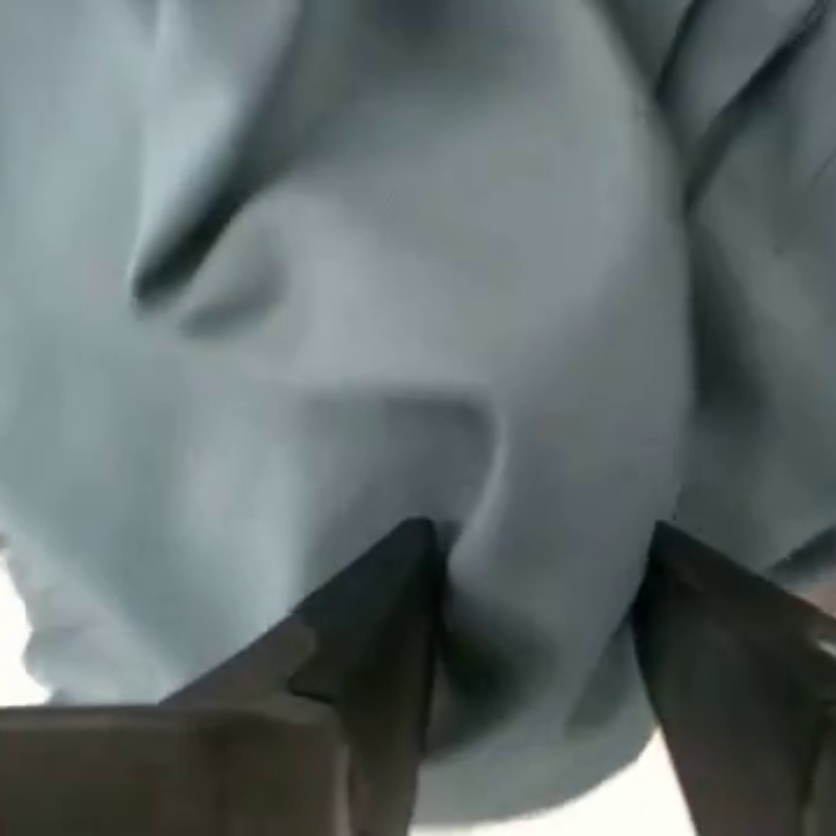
The gripper's vertical error to the teal cloth near <405, 349>, expressed in its own frame, is 0.031 meters up.
To line the gripper up with the teal cloth near <405, 349>, it needs to move 0.017 meters left.
